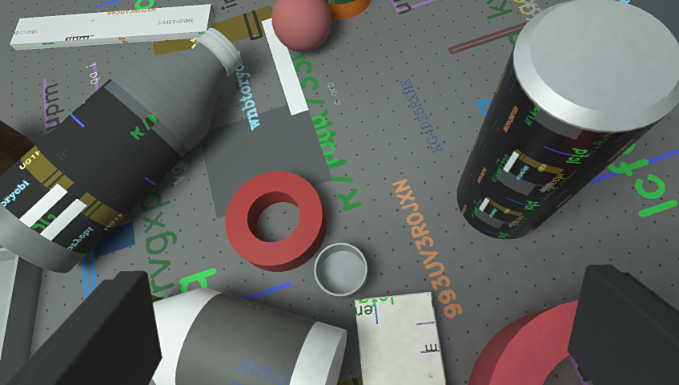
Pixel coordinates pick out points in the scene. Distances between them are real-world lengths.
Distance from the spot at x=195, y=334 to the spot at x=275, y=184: 9.8 cm
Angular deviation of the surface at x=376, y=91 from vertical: 90°
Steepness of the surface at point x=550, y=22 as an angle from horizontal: 0°
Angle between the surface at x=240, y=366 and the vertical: 85°
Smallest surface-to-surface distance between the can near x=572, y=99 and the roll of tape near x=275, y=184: 8.1 cm
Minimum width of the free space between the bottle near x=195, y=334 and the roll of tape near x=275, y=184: 2.1 cm
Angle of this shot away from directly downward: 23°
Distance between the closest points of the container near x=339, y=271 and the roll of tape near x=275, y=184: 0.7 cm
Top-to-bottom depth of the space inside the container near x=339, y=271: 1.3 cm
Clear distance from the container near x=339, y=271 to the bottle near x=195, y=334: 1.7 cm
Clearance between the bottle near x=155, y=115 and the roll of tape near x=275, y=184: 4.5 cm
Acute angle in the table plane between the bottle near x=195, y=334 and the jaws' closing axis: 17°
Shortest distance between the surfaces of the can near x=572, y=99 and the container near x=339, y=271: 6.5 cm
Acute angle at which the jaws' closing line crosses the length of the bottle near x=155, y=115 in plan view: 49°
